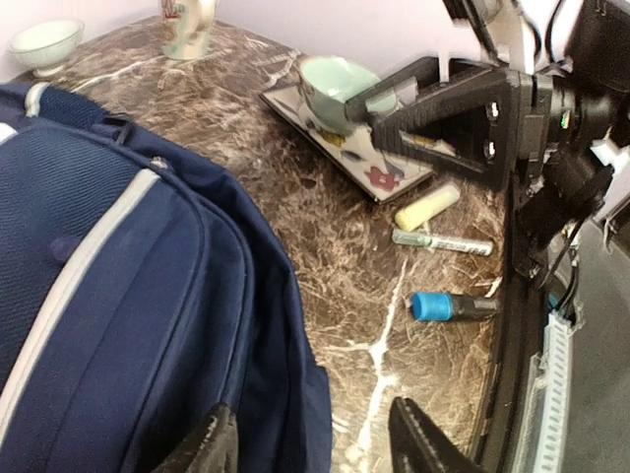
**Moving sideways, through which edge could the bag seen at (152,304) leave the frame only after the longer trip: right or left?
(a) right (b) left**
a

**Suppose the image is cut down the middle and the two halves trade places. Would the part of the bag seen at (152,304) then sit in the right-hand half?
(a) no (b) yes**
b

